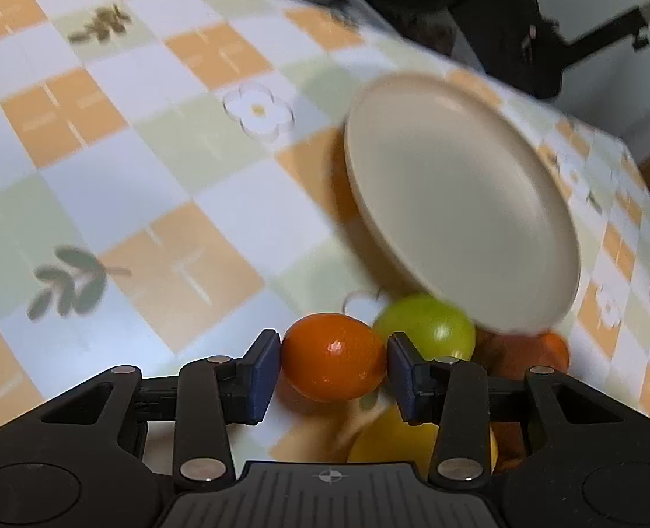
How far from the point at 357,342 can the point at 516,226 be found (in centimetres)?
19.7

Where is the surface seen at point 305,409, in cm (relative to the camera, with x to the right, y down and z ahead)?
(-0.9, 6.4, 18.5)

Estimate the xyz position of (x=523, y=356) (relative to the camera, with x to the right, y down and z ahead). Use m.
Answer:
(0.097, 0.046, 0.195)

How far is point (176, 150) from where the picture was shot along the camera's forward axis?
0.210m

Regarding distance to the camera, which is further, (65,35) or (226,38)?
(226,38)

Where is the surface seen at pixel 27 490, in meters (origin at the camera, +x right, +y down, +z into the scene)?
(-0.046, 0.036, 0.049)

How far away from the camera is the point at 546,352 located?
0.200 metres

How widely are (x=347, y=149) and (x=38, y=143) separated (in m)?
0.161

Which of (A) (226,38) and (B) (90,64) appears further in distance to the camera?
(A) (226,38)

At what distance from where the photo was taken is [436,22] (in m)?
1.236

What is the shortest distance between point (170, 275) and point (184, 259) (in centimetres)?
1.0

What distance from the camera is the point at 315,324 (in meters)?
0.161

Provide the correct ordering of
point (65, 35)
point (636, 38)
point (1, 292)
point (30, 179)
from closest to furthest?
1. point (1, 292)
2. point (30, 179)
3. point (65, 35)
4. point (636, 38)

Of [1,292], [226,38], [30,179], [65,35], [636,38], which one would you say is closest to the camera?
[1,292]

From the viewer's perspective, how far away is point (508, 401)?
0.097 metres

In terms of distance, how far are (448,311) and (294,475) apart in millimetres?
137

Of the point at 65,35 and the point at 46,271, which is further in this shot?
the point at 65,35

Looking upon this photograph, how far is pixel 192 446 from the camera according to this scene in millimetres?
69

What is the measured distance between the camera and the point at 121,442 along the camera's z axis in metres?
0.073

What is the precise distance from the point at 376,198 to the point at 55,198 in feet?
0.550

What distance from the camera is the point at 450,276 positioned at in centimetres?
24.7

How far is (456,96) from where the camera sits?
30.3 cm

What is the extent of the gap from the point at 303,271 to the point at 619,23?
1.105 metres
